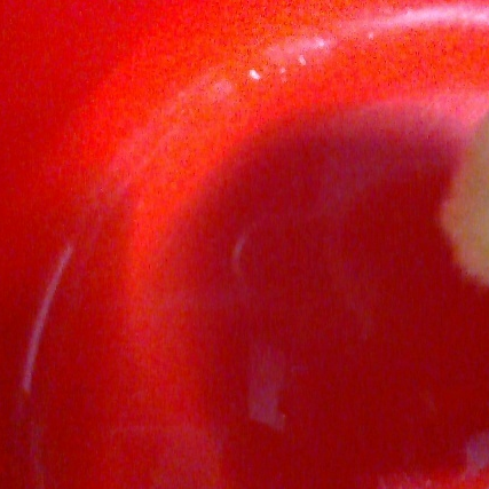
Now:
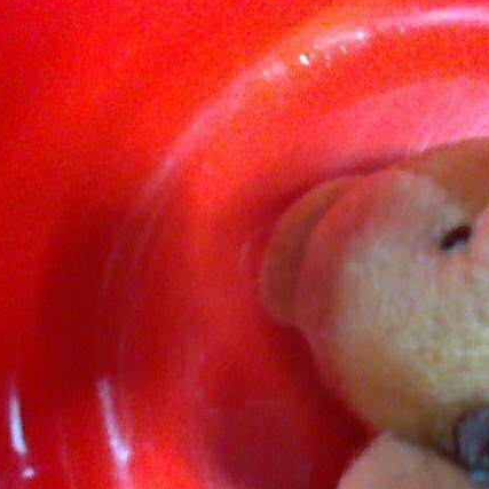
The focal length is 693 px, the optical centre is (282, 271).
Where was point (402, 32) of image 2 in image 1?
[370, 36]
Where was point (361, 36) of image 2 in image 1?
[320, 42]
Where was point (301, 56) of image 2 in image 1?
[249, 69]
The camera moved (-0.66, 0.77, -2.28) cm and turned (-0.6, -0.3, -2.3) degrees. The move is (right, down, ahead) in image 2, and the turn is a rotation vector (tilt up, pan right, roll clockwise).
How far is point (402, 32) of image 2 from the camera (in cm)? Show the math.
Same point in image 1: (370, 36)
Lens distortion: small
With the camera's turn undone = (370, 36) rotated by (0.6, 0.3, 2.3) degrees = (384, 32)
Shift in x = 384 - 402 = -18 px
Pixels from centre = 384 - 282 = 102 px
Depth = (focal length × move right - pixels from centre × move ahead) / shift = (693 × (-0.66) - 102 × (-2.28)) / (-18) = (-457.38 - (-232.56)) / (-18) = -224.82 / (-18) = 12.5 cm
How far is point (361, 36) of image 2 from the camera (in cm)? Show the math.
Same point in image 1: (320, 42)
Lens distortion: small
With the camera's turn undone = (320, 42) rotated by (0.6, 0.3, 2.3) degrees = (333, 36)
Shift in x = 333 - 361 = -28 px
Pixels from centre = 333 - 282 = 51 px
Depth = (focal length × move right - pixels from centre × move ahead) / shift = (693 × (-0.66) - 51 × (-2.28)) / (-28) = (-457.38 - (-116.28)) / (-28) = -341.1 / (-28) = 12.2 cm
